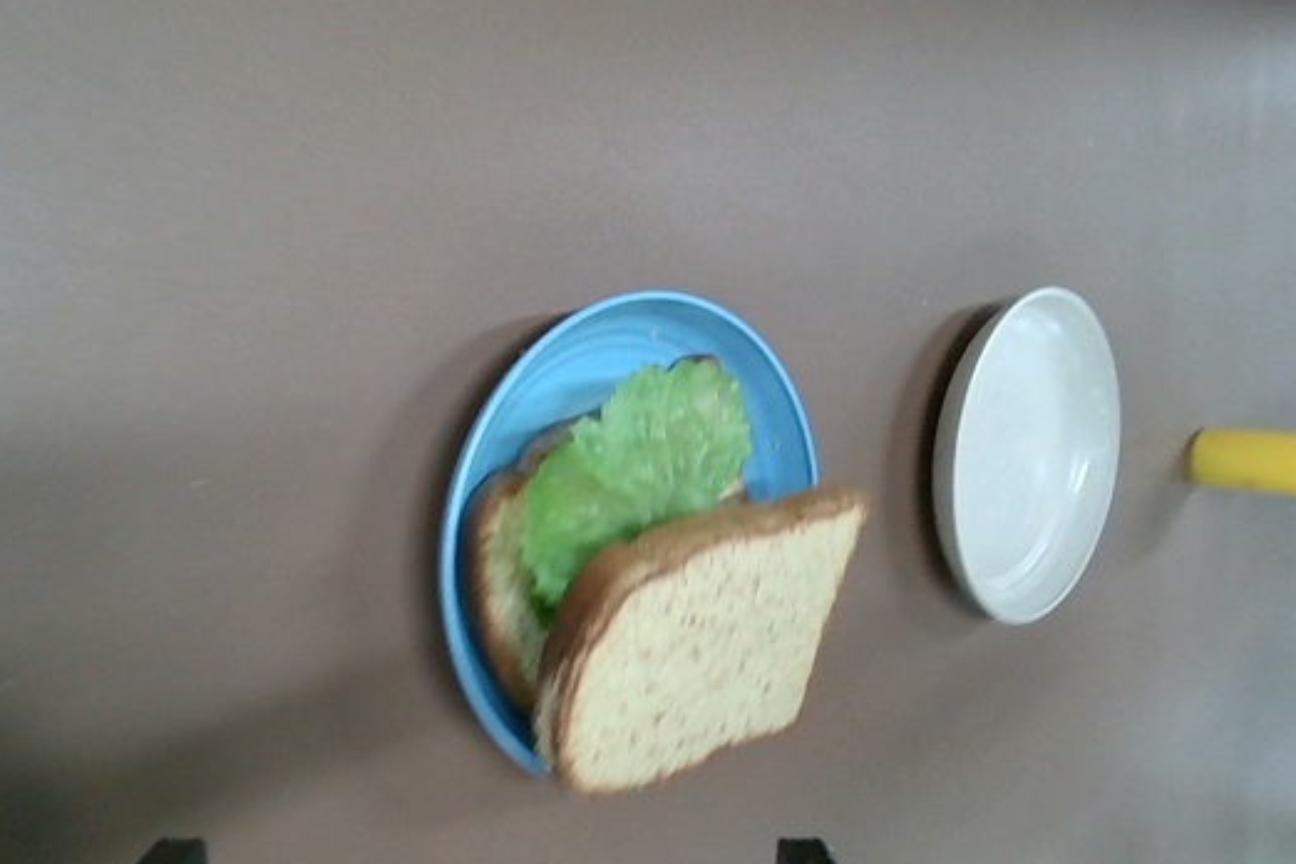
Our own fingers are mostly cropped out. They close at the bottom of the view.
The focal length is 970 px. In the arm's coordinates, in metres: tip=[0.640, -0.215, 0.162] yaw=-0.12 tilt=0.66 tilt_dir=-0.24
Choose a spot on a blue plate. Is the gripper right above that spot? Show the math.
Blue plate: at (748, 348)
Spot straight below the gripper: (186, 627)
Error right in the picture: about 0.234 m
Error up in the picture: about 0.081 m
Picture right, in the arm's axes = (cos(yaw), sin(yaw)) = (cos(-0.12), sin(-0.12)) = (0.993, -0.120)
Picture up, in the arm's axes = (-sin(yaw), cos(yaw)) = (0.120, 0.993)
Move = error right * picture right + error up * picture up = 0.234 * (0.993, -0.120) + 0.081 * (0.120, 0.993) = (0.242, 0.052) m
Goal = tip + move = (0.640, -0.215) + (0.242, 0.052) = (0.882, -0.163) m
Length of the move = sqrt(0.242^2 + 0.052^2) = 0.248 m
Lined up (within 0.02 m)? 0.248 >= 0.02, so no
